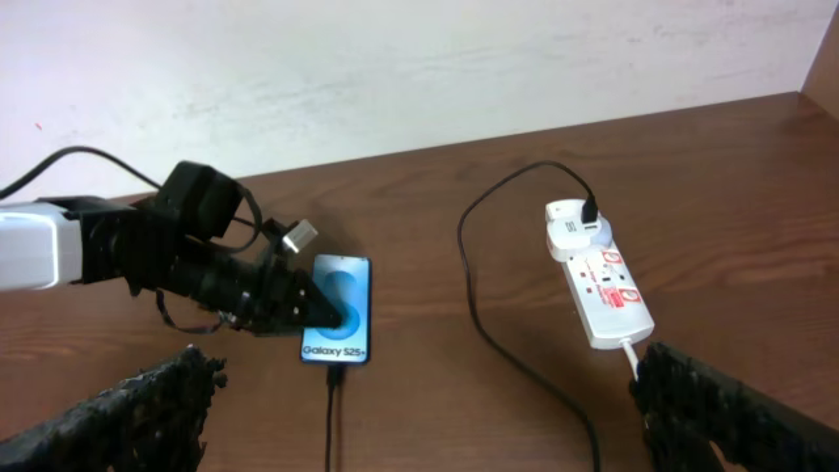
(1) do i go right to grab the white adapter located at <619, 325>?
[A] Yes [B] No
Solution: [A] Yes
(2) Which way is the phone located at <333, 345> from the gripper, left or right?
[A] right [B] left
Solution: [B] left
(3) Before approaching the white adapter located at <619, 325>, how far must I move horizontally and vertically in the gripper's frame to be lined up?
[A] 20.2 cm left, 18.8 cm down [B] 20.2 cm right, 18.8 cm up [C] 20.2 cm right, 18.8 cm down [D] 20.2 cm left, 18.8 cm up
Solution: [C] 20.2 cm right, 18.8 cm down
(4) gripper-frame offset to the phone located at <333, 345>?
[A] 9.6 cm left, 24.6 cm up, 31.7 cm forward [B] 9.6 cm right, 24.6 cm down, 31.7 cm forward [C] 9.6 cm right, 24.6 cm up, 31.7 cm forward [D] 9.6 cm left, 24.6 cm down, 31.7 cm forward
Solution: [D] 9.6 cm left, 24.6 cm down, 31.7 cm forward
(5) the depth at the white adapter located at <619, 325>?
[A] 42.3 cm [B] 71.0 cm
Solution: [A] 42.3 cm
